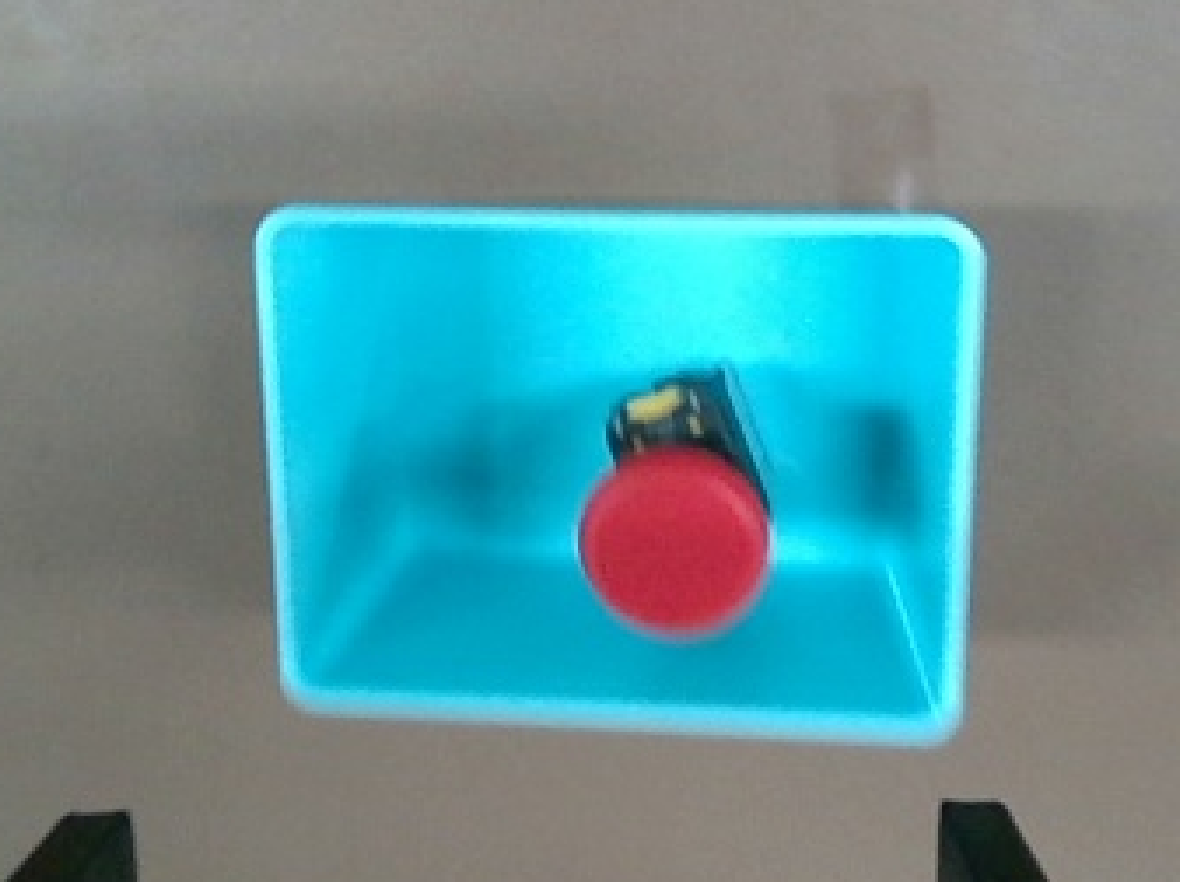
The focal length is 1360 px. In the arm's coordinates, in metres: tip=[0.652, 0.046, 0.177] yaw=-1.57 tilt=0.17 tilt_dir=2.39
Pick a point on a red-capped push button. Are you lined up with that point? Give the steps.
Red-capped push button: at (667, 544)
Where the gripper would land: (641, 527)
Offset right in the picture ≈ 0.005 m
Offset up in the picture ≈ -0.004 m
Picture right, in the arm's axes = (cos(yaw), sin(yaw)) = (cos(-1.57), sin(-1.57)) = (0.001, -1.000)
Picture up, in the arm's axes = (-sin(yaw), cos(yaw)) = (1.000, 0.001)
Move = offset right × picture right + offset up × picture up = 0.005 × (0.001, -1.000) + (-0.004) × (1.000, 0.001) = (-0.004, -0.005) m
Goal = tip + move = (0.652, 0.046) + (-0.004, -0.005) = (0.648, 0.041) m
Length of the move = √((-0.004)² + (-0.005)²) = 0.006 m
Lined up (within 0.02 m)? 0.006 < 0.02, so yes
